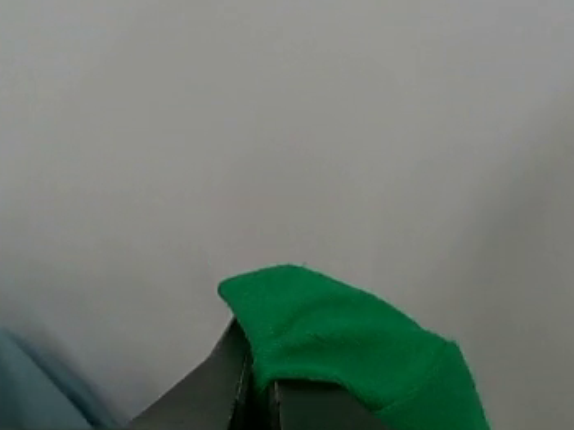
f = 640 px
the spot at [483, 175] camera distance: 35.5cm.
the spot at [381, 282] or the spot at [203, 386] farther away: The spot at [381, 282].
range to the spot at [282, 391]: 9.4cm.
